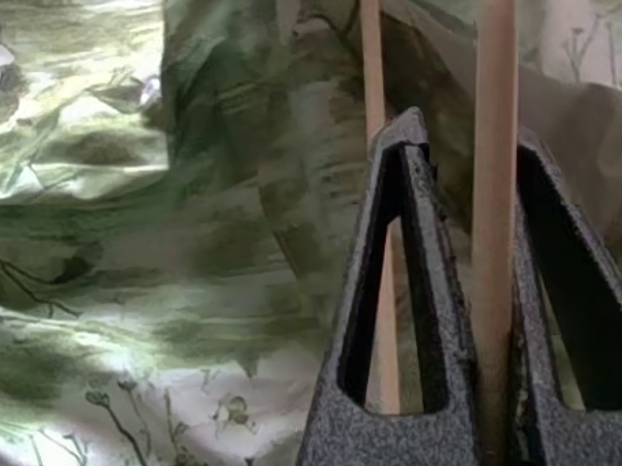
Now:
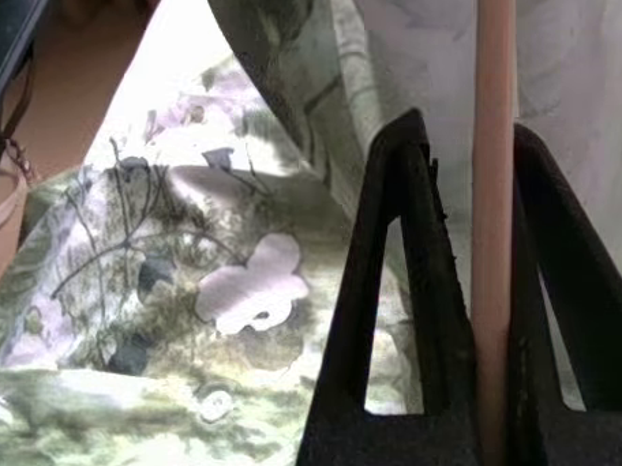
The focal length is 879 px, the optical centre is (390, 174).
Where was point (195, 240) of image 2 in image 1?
out of view
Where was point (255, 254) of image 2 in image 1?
out of view
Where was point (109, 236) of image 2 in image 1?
out of view
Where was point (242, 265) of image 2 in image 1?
out of view
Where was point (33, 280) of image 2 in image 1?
out of view
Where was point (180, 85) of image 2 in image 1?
out of view
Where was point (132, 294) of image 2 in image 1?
out of view
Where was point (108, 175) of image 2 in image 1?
out of view
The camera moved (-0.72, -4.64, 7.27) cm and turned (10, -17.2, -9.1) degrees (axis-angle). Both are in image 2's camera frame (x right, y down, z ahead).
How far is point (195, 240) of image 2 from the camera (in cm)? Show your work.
Same point in image 1: out of view, so can't triangulate
Estimated depth ≈ 39.0 cm
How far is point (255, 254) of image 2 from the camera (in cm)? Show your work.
Same point in image 1: out of view, so can't triangulate
Estimated depth ≈ 39.2 cm
